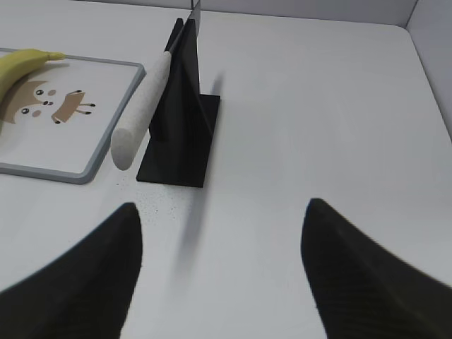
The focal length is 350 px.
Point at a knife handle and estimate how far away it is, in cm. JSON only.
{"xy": [131, 128], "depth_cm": 25.6}
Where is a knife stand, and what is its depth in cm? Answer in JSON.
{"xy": [182, 123], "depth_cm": 39.7}
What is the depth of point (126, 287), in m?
0.104
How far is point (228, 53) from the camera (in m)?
0.570
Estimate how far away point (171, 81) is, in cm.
33.8
